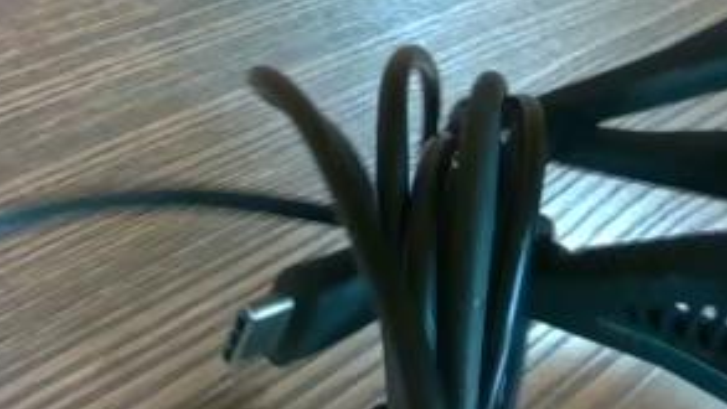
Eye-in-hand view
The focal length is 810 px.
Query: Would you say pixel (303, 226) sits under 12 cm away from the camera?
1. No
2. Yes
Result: 1
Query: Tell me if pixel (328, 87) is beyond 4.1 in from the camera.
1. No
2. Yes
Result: 2
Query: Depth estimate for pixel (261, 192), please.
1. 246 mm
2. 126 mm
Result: 1
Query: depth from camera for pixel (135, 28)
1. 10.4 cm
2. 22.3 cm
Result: 2
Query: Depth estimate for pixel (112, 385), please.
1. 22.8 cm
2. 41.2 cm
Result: 1
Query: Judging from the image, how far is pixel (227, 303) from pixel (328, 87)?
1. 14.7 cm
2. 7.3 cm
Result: 2
